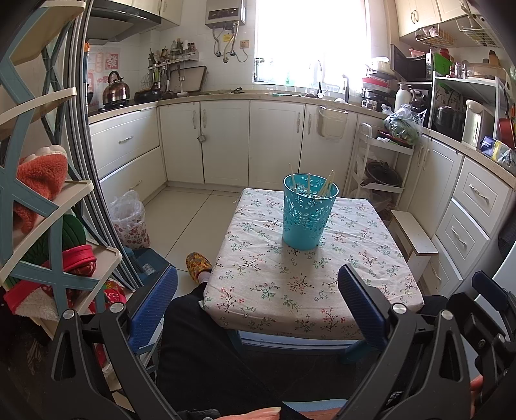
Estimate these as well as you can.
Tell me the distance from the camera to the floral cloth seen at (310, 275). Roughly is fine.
418 mm
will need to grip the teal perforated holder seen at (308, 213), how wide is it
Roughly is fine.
112 mm
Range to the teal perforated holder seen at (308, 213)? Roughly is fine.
419 mm
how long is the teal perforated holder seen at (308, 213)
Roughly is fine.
198 mm
